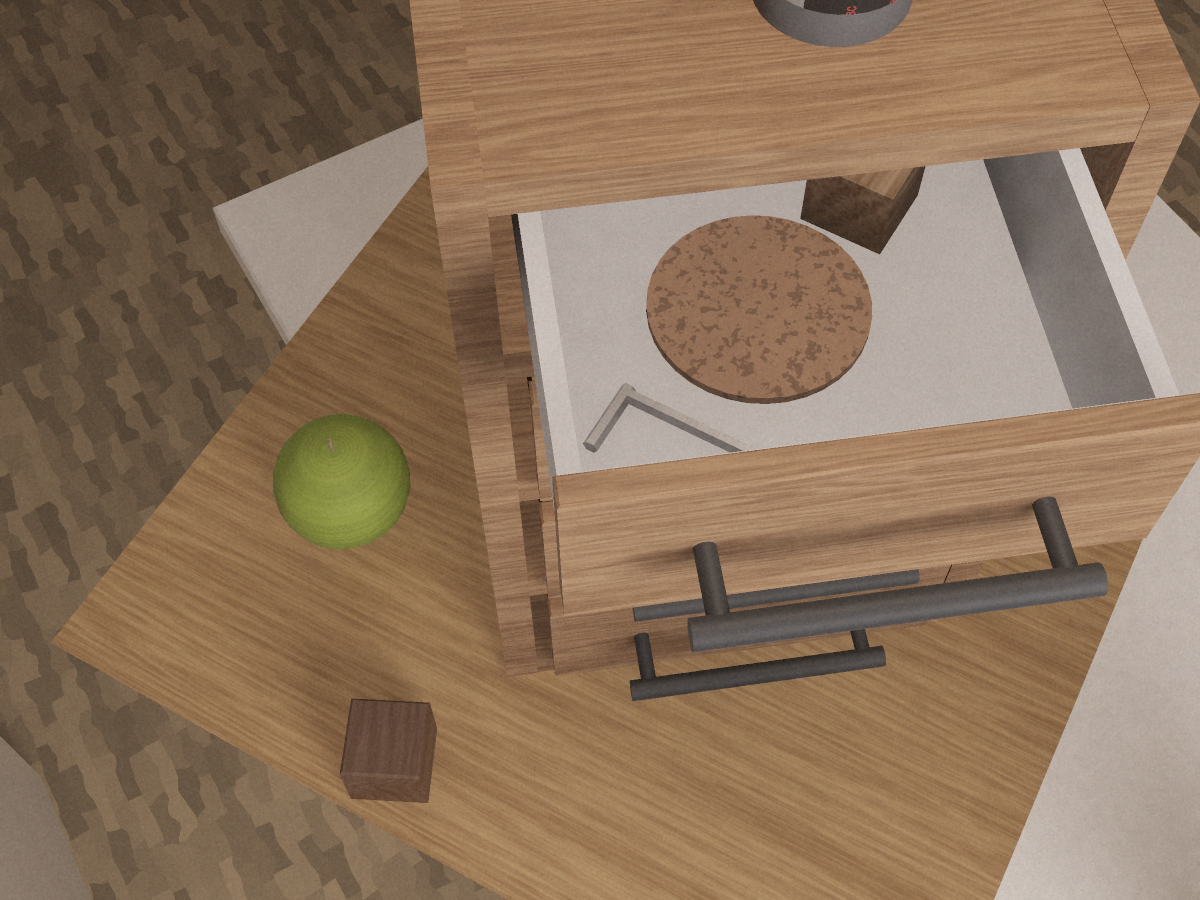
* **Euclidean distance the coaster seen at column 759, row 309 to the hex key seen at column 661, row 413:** 62 mm
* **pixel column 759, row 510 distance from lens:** 479 mm
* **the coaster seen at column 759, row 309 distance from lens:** 587 mm
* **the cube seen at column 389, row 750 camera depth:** 792 mm
